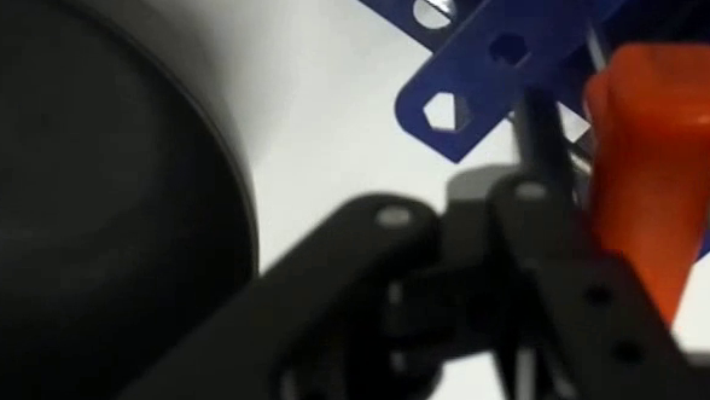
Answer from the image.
Please give distance of the surface at (704,395) from the surface at (527,59). Report lengths in inches.
Answer: ~6.0 inches
Looking at this photo, what's the depth of the surface at (527,59), in inches?
Answer: ~8.7 inches
Find the depth of the surface at (704,395). Report lengths in inches.
Answer: ~3.1 inches
What's the camera's distance to the surface at (33,150), in inches?
Answer: ~12.6 inches
Would you say the surface at (318,348) is behind the surface at (386,172), depth-wise, from the camera's view? Yes or no?
Answer: No
